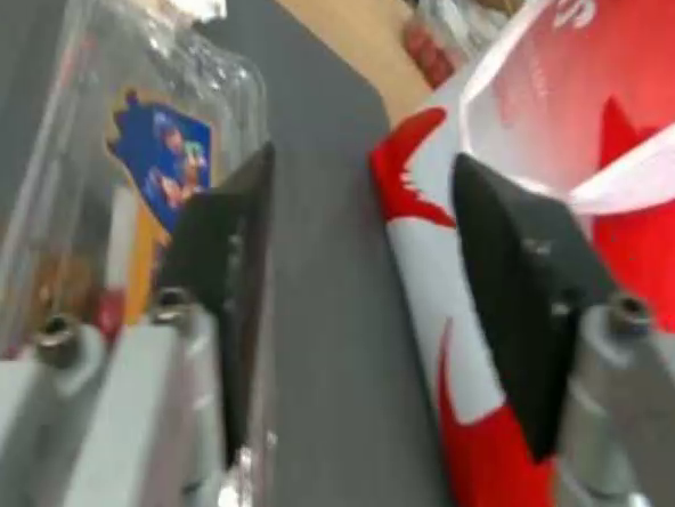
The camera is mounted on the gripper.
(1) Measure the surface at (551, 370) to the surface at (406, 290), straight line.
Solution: 34.2 cm
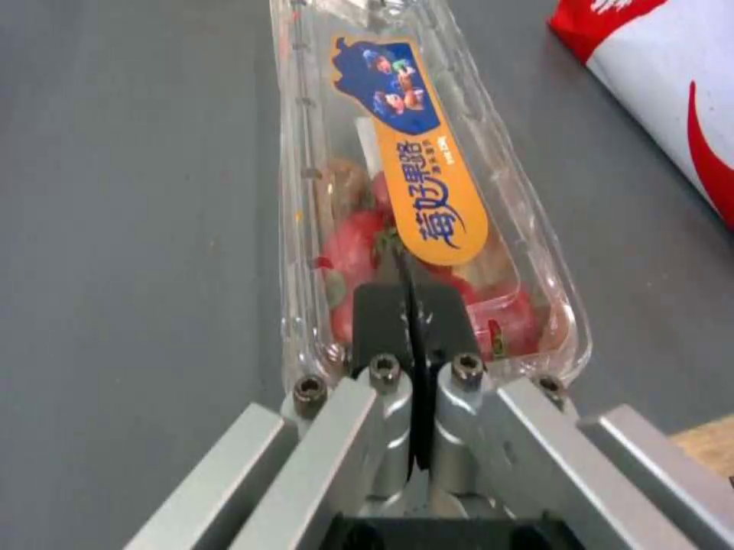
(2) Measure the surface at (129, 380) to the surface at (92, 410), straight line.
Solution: 1.1 cm
